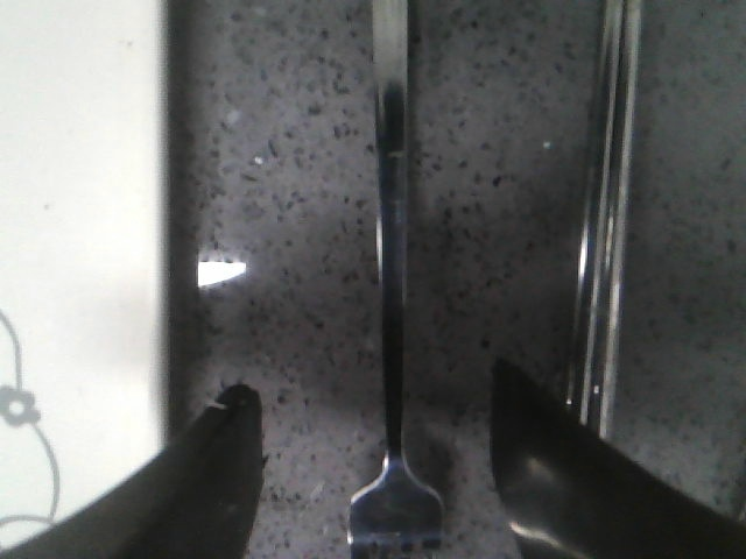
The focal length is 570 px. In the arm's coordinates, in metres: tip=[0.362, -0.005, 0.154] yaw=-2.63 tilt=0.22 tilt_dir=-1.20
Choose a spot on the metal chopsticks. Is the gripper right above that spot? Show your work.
Metal chopsticks: at (606, 210)
Going straight down, the gripper lands at: (378, 371)
Gap right in the image ≈ 0.058 m
Gap up in the image ≈ 0.040 m
Image right, in the arm's axes = (cos(yaw), sin(yaw)) = (cos(-2.63), sin(-2.63)) = (-0.872, -0.490)
Image up, in the arm's axes = (-sin(yaw), cos(yaw)) = (0.490, -0.872)
Move = gap right × image right + gap up × image up = 0.058 × (-0.872, -0.490) + 0.040 × (0.490, -0.872) = (-0.031, -0.063) m
Target = tip + move = (0.362, -0.005) + (-0.031, -0.063) = (0.331, -0.068) m
Distance to move = √((-0.031)² + (-0.063)²) = 0.070 m
Lined up (within 0.02 m)? 0.070 ≥ 0.02, so no
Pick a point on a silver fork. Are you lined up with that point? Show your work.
Silver fork: at (393, 292)
Going straight down, the gripper lands at: (378, 371)
Gap right in the image ≈ 0.005 m
Gap up in the image ≈ 0.020 m
Image right, in the arm's axes = (cos(yaw), sin(yaw)) = (cos(-2.63), sin(-2.63)) = (-0.872, -0.490)
Image up, in the arm's axes = (-sin(yaw), cos(yaw)) = (0.490, -0.872)
Move = gap right × image right + gap up × image up = 0.005 × (-0.872, -0.490) + 0.020 × (0.490, -0.872) = (0.005, -0.020) m
Target = tip + move = (0.362, -0.005) + (0.005, -0.020) = (0.367, -0.025) m
Distance to move = √(0.005² + (-0.020)²) = 0.021 m
Lined up (within 0.02 m)? 0.021 ≥ 0.02, so no
